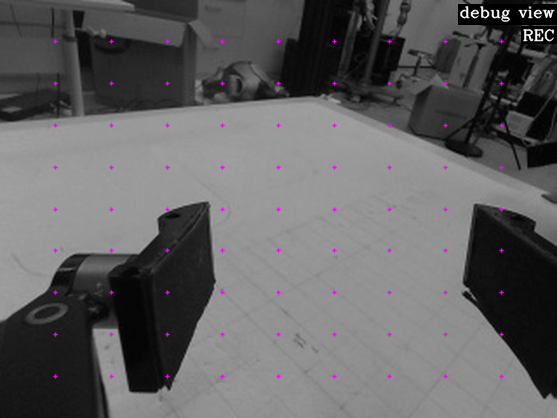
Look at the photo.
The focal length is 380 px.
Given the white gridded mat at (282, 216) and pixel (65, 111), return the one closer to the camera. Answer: The white gridded mat at (282, 216).
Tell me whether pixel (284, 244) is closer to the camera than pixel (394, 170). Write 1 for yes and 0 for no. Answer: 1
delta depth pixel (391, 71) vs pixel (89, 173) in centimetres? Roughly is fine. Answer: 355 cm.
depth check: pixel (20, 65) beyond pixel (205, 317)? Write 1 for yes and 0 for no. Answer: 1
